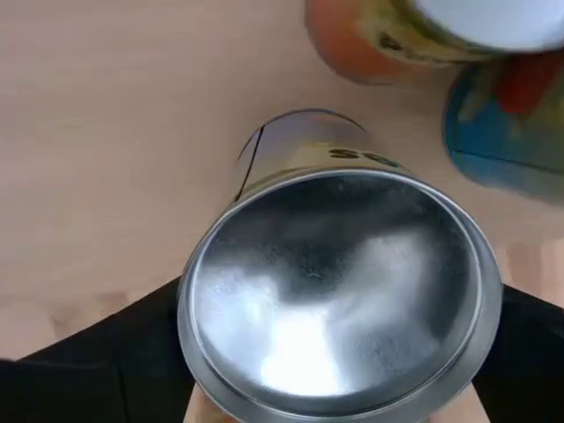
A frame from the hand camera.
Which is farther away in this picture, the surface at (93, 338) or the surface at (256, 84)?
The surface at (256, 84).
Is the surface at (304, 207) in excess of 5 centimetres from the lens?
Yes.
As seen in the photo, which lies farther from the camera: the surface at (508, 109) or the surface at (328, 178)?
The surface at (508, 109).
